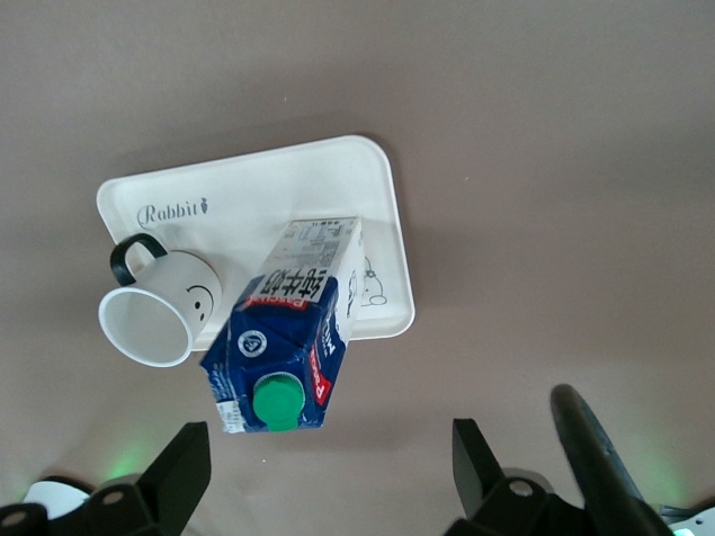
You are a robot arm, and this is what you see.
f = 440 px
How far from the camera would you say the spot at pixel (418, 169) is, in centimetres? 39.4
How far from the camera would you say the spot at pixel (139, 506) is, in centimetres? 10.1
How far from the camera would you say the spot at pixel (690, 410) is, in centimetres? 48.5
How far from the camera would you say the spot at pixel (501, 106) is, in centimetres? 35.7
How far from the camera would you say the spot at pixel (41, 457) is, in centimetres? 72.9
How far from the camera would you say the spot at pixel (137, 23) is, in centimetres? 36.7
